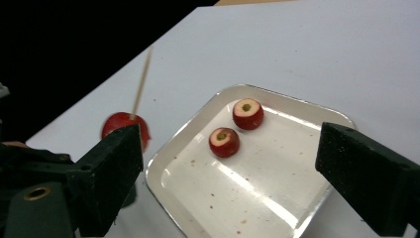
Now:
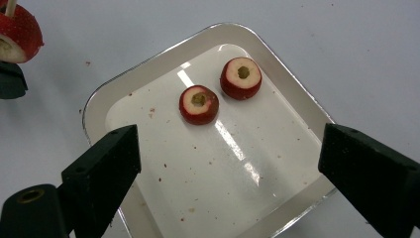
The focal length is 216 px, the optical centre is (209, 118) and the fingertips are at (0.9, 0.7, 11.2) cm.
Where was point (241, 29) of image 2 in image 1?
[237, 87]
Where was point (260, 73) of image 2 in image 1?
[258, 104]
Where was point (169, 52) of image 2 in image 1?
[194, 119]
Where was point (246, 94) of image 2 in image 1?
[254, 120]
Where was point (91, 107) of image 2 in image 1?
[149, 174]
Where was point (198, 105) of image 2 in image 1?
[222, 139]
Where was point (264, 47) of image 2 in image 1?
[256, 88]
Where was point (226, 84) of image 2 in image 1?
[237, 119]
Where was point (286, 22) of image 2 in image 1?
[269, 72]
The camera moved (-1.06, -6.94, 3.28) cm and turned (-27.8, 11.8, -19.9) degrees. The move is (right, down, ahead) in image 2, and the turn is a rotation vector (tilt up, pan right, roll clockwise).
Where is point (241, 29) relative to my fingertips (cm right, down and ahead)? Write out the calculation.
Same point in image 1: (237, 87)
Lens distortion: small
Without the rotation = (237, 87) rotated by (27.8, -11.8, 19.9) degrees = (225, -29)
Shift in y = -29 - 29 = -58 px
Pixels from centre = -29 - 118 = -147 px
Depth = (focal length * move down - pixels from centre * move ahead) / shift = (216 * (-6.94) - (-147) * 3.28) / (-58) = (-1499.04 - (-482.16)) / (-58) = -1016.88 / (-58) = 17.5 cm
Right of the camera = (x - centre x) * depth / focal length = (241 - 209) * 17.5 / 216 = 2.6 cm
Down from the camera = (y - centre y) * depth / focal length = (29 - 118) * 17.5 / 216 = -7.2 cm
From the fingertips = (right, down, depth) - fingertips = (2.6, -7.2, 17.5) - (0.9, 0.7, 11.2) = (1.7, -7.9, 6.3) cm
Between the fingers? no
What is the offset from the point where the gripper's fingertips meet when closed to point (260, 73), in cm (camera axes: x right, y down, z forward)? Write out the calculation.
Same point in image 1: (258, 104)
Lens distortion: small
Without the rotation = (258, 104) rotated by (27.8, -11.8, 19.9) degrees = (238, 3)
Shift in y = 3 - 73 = -70 px
Pixels from centre = 3 - 118 = -115 px
Depth = (focal length * move down - pixels from centre * move ahead) / shift = (216 * (-6.94) - (-115) * 3.28) / (-70) = (-1499.04 - (-377.2)) / (-70) = -1121.84 / (-70) = 16.0 cm
Right of the camera = (x - centre x) * depth / focal length = (260 - 209) * 16.0 / 216 = 3.8 cm
Down from the camera = (y - centre y) * depth / focal length = (73 - 118) * 16.0 / 216 = -3.3 cm
From the fingertips = (right, down, depth) - fingertips = (3.8, -3.3, 16.0) - (0.9, 0.7, 11.2) = (2.9, -4.0, 4.8) cm
Between the fingers? no
